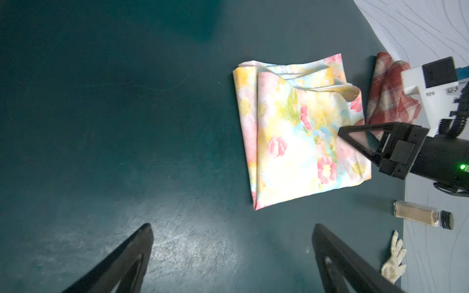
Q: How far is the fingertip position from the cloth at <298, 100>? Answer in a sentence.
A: The Euclidean distance from the gripper fingertips to the cloth at <298, 100> is 8.8 inches.
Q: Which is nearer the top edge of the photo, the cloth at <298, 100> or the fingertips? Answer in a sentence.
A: The cloth at <298, 100> is closer to the top edge than the fingertips.
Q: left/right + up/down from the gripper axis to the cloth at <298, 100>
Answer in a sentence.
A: The sideways and vertical offset from the gripper's axis to the cloth at <298, 100> is 4.2 inches right and 1.0 inches up.
